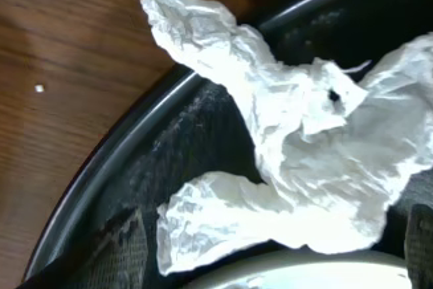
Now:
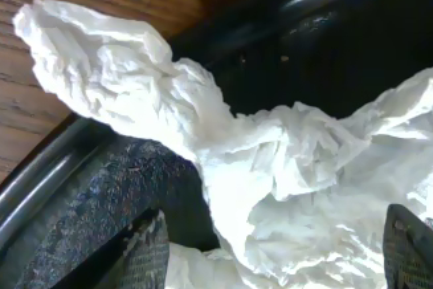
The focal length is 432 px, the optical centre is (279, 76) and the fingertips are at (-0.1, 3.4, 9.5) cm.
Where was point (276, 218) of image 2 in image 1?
[302, 154]
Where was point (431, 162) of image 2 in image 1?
[418, 118]
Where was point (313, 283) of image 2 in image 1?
[330, 195]
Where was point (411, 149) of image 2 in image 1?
[402, 111]
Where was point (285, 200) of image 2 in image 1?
[309, 142]
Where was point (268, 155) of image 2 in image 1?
[298, 96]
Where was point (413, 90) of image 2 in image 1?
[396, 54]
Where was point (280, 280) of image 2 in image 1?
[306, 193]
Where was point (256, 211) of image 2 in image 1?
[287, 147]
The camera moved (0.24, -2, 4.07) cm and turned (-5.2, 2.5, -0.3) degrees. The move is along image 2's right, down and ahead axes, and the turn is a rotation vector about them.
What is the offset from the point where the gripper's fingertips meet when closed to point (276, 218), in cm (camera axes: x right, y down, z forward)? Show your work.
Same point in image 1: (302, 154)
Lens distortion: small
Corrected for the turn = (302, 154) rotated by (5.2, -2.5, 0.3) degrees = (283, 114)
Parallax in y = 114 − 218 = -104 px
Pixels from centre = 114 − 76 = 38 px
Depth = (focal length × move down − pixels from centre × move ahead) ÷ parallax = (432 × (-2) − 38 × 4.07) ÷ (-104) = (-864 − 154.66) ÷ (-104) = -1018.66 ÷ (-104) = 9.8 cm
Right of the camera = (x − centre x) × depth ÷ focal length = (276 − 279) × 9.8 ÷ 432 = -0.1 cm
Down from the camera = (y − centre y) × depth ÷ focal length = (218 − 76) × 9.8 ÷ 432 = 3.2 cm
From the fingertips = (right, down, depth) − fingertips = (-0.1, 3.2, 9.8) − (-0.1, 3.4, 9.5) = (0.0, -0.2, 0.3) cm
Between the fingers? yes
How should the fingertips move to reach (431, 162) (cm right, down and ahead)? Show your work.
Same point in image 1: (418, 118)
Lens distortion: small
Corrected for the turn = (418, 118) rotated by (5.2, -2.5, 0.3) degrees = (397, 79)
Parallax in y = 79 − 162 = -83 px
Pixels from centre = 79 − 76 = 3 px
Depth = (focal length × move down − pixels from centre × move ahead) ÷ parallax = (432 × (-2) − 3 × 4.07) ÷ (-83) = (-864 − 12.21) ÷ (-83) = -876.21 ÷ (-83) = 10.6 cm
Right of the camera = (x − centre x) × depth ÷ focal length = (431 − 279) × 10.6 ÷ 432 = 3.7 cm
Down from the camera = (y − centre y) × depth ÷ focal length = (162 − 76) × 10.6 ÷ 432 = 2.1 cm
From the fingertips = (right, down, depth) − fingertips = (3.7, 2.1, 10.6) − (-0.1, 3.4, 9.5) = (3.8, -1.3, 1.1) cm
Between the fingers? no
